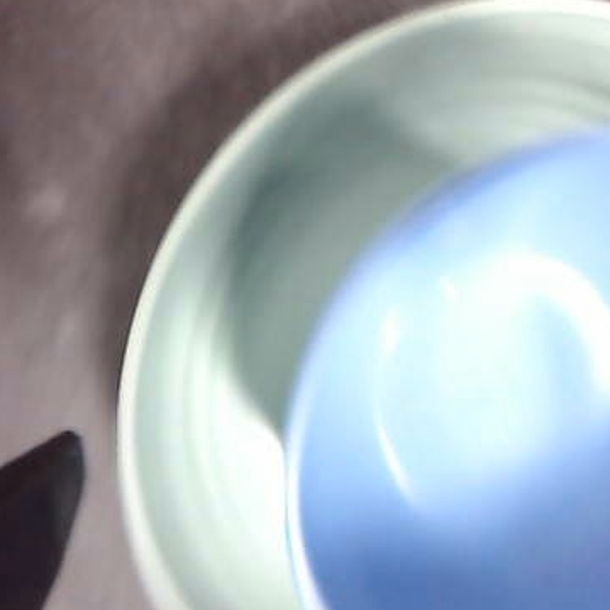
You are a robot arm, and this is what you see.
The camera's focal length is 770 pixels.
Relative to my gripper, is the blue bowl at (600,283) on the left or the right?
Right.
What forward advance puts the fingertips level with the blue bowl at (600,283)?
9.4 cm.
